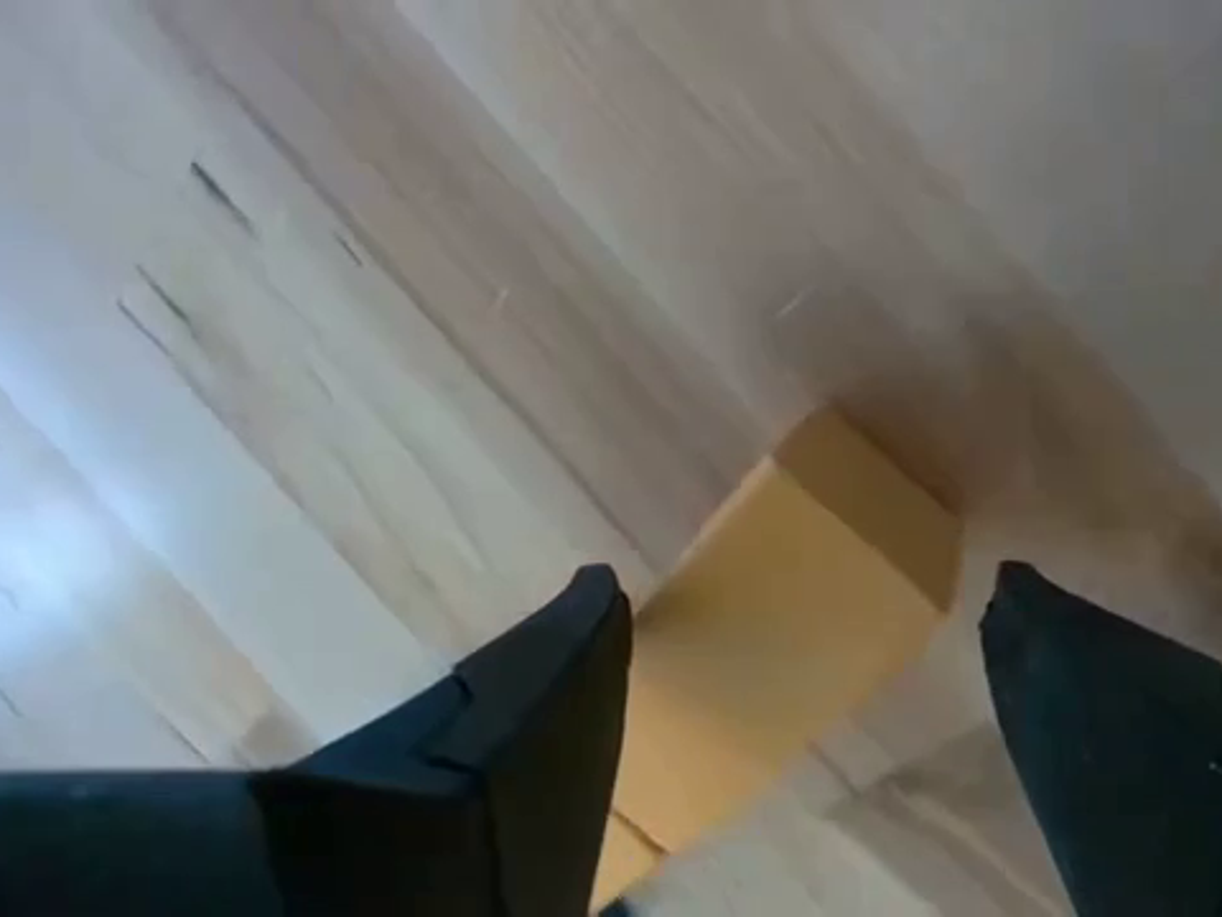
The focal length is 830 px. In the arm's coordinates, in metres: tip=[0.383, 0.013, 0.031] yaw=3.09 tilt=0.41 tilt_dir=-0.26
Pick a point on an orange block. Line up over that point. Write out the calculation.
Orange block: pixel (782, 625)
Spot straight below the gripper: (803, 609)
Error right in the picture ≈ -0.002 m
Error up in the picture ≈ -0.001 m
Picture right, in the arm's axes = (cos(yaw), sin(yaw)) = (cos(3.09), sin(3.09)) = (-0.999, 0.052)
Picture up, in the arm's axes = (-sin(yaw), cos(yaw)) = (-0.052, -0.999)
Move = error right × picture right + error up × picture up = -0.002 × (-0.999, 0.052) + (-0.001) × (-0.052, -0.999) = (0.002, 0.001) m
Target = tip + move = (0.383, 0.013) + (0.002, 0.001) = (0.385, 0.014) m
Distance to move = √(0.002² + 0.001²) = 0.002 m
Already lined up (within 0.02 m)? 0.002 < 0.02, so yes
